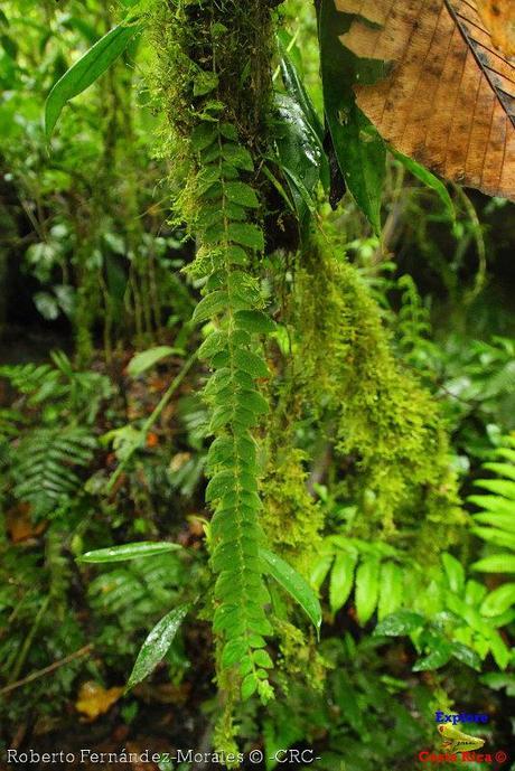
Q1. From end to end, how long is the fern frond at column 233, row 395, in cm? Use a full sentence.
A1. In real life, the fern frond at column 233, row 395 is about 37.6 centimetres long.

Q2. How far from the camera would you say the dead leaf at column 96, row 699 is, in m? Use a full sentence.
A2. The dead leaf at column 96, row 699 is at a depth of 0.882 metres.

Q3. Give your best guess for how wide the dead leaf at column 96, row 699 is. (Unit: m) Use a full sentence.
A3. A grasp on the dead leaf at column 96, row 699 requires a jaw opening of about 0.050 metres.

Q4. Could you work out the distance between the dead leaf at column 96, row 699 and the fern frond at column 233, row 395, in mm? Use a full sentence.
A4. Going straight from the dead leaf at column 96, row 699 to the fern frond at column 233, row 395 covers 677 millimetres.

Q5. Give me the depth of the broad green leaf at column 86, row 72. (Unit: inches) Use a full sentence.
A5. Looking through the camera, the broad green leaf at column 86, row 72 is about 16.7 inches away.

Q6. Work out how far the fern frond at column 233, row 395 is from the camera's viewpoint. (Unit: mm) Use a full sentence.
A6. From the lens, the fern frond at column 233, row 395 is about 409 millimetres away.

